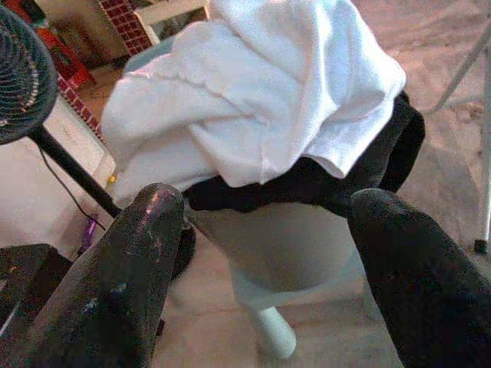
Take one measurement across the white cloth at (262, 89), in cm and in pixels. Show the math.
Real size ≈ 26.0 cm
Edge pixels: (106, 106), (404, 75)
Size in the image = √((404 - 106)² + (106 - 75)²) = 300 px
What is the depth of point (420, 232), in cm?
6.9
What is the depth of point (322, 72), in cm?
18.9
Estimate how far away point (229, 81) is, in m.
0.217
